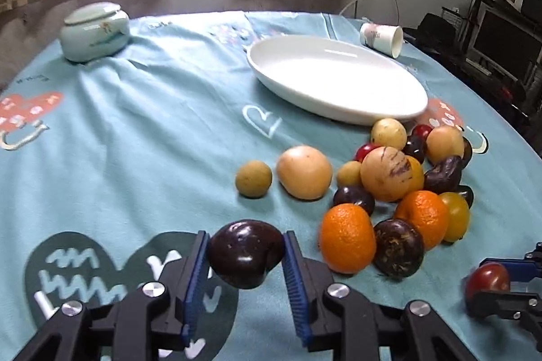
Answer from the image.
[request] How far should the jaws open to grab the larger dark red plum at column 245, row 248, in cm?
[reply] roughly 3 centimeters
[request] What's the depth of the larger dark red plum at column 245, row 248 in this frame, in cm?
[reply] Estimated at 10 centimeters.
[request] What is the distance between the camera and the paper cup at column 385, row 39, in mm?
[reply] 471 millimeters from the camera.
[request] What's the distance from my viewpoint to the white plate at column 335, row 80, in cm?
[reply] It's 37 centimeters away.
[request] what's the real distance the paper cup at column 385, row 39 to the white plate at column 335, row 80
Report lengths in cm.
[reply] roughly 23 centimeters
